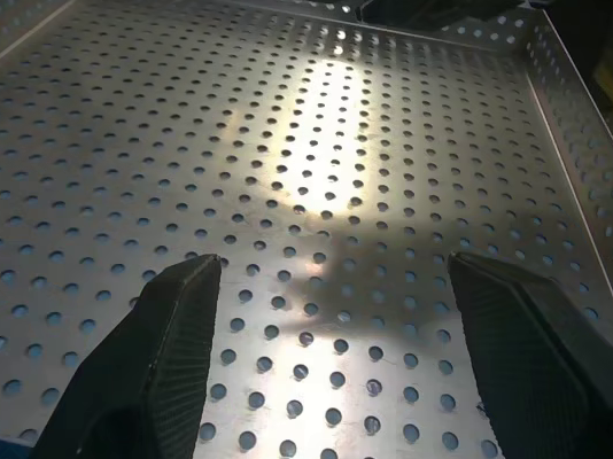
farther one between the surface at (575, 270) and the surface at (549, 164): the surface at (549, 164)
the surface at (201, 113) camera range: 28.6 cm
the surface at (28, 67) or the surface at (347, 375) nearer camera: the surface at (347, 375)
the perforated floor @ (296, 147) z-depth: 27.5 cm
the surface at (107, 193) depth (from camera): 23.0 cm
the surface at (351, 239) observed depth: 23.2 cm
